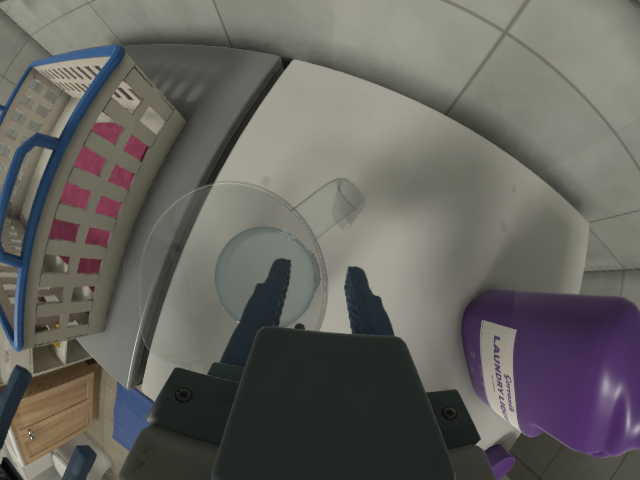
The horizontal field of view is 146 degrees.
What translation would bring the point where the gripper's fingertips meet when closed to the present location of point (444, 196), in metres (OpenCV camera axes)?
(0.154, -0.076, 0.114)

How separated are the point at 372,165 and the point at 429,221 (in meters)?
0.095

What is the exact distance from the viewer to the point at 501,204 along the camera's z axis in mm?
279

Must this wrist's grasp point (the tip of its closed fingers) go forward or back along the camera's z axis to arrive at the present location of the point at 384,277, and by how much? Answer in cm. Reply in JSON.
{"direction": "forward", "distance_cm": 10.4}

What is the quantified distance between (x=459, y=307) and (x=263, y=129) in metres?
0.330

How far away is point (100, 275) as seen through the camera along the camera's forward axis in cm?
23.9

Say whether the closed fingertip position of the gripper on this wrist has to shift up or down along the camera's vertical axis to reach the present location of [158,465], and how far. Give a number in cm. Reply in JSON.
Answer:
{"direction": "down", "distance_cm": 2.1}

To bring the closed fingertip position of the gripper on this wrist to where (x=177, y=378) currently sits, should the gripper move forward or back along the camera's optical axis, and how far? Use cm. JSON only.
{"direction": "back", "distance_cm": 11.6}

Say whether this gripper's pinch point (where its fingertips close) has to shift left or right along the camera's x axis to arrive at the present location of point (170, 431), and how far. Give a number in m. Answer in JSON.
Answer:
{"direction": "left", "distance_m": 0.031}

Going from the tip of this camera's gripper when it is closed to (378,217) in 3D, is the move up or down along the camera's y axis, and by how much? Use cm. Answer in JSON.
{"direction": "up", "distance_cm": 4.8}

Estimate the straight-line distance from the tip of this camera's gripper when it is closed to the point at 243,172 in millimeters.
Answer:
184

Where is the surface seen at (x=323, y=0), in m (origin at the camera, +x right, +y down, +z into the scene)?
(0.004, -0.300, 0.213)

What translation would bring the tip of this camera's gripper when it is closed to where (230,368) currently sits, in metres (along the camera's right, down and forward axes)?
(-0.026, 0.017, -0.100)

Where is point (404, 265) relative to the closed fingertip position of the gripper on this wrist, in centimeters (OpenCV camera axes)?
(9.7, 0.6, 10.5)

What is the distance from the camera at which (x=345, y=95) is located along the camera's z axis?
29.9 cm

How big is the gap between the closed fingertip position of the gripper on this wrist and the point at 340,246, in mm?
112

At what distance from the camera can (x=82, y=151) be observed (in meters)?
0.293

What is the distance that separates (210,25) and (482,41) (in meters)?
0.427

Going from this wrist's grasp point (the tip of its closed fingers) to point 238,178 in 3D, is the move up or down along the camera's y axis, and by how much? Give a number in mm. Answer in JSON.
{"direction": "up", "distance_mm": 97}

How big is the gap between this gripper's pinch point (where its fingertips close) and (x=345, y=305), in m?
0.116
